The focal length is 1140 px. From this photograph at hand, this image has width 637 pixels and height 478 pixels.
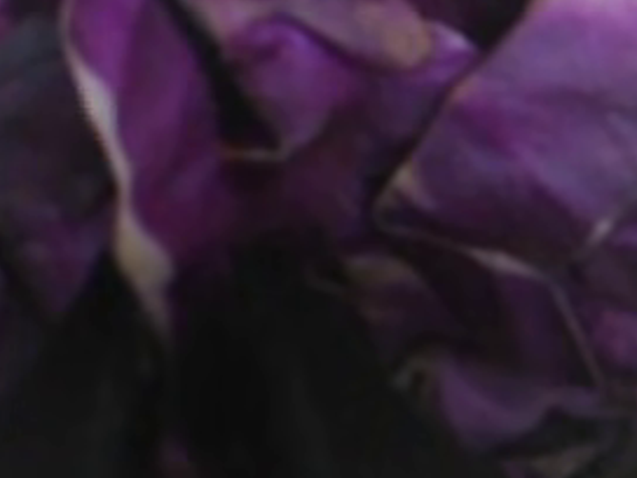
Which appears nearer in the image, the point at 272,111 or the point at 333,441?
the point at 333,441

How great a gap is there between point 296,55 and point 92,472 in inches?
1.67

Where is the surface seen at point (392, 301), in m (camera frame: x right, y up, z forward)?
(0.007, -0.006, 0.122)

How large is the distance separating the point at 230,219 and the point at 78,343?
2.3 cm

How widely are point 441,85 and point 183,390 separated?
3.9 centimetres

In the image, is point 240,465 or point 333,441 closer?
point 333,441

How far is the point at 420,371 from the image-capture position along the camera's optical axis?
0.126 m

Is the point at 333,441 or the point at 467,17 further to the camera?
the point at 467,17

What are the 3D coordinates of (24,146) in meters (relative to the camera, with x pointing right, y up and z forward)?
(-0.028, 0.009, 0.108)

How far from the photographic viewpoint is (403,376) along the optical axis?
12.6 centimetres

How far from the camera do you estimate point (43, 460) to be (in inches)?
3.12

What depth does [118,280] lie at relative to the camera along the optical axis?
10.8 cm

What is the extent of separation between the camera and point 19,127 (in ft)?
0.352

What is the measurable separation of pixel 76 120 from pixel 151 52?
0.011m

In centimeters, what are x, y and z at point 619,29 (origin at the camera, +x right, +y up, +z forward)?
(2.8, 1.9, 10.8)

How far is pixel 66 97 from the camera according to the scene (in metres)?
0.105

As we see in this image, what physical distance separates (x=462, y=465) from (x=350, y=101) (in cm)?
3.9

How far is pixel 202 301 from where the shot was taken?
0.112 meters

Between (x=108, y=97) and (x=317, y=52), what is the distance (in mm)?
19

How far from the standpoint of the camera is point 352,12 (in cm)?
10.2

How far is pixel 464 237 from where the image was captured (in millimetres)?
116
